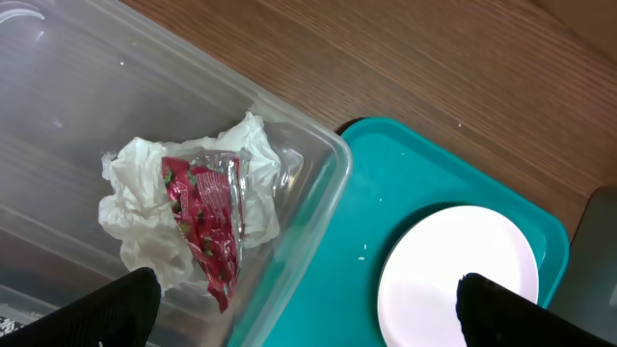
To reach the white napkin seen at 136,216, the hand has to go left.
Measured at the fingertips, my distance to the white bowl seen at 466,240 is 30 cm.
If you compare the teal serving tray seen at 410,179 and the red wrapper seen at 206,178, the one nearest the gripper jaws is the red wrapper.
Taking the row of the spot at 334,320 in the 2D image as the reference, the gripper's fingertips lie above it.
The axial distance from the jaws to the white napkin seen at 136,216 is 14 cm.
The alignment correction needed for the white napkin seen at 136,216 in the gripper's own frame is 14 cm to the left and 7 cm down.
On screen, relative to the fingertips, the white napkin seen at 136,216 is higher.
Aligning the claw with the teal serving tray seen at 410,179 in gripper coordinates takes 11 cm to the right and 8 cm down.
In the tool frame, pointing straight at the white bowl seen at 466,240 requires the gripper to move down.
